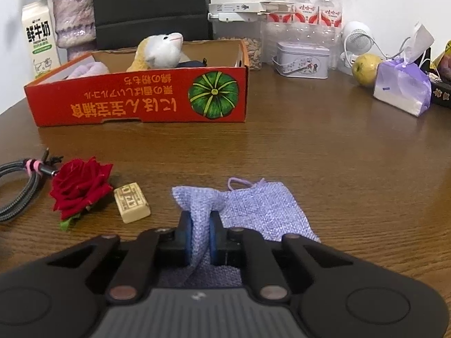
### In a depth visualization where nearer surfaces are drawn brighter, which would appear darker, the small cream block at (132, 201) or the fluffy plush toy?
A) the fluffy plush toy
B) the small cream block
A

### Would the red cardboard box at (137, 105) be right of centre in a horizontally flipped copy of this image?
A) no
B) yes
B

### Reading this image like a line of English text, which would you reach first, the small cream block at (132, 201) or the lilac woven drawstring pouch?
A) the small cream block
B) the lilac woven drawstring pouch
A

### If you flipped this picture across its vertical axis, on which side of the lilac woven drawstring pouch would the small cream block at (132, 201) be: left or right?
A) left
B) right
B

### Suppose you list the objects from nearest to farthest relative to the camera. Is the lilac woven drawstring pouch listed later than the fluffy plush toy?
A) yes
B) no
B

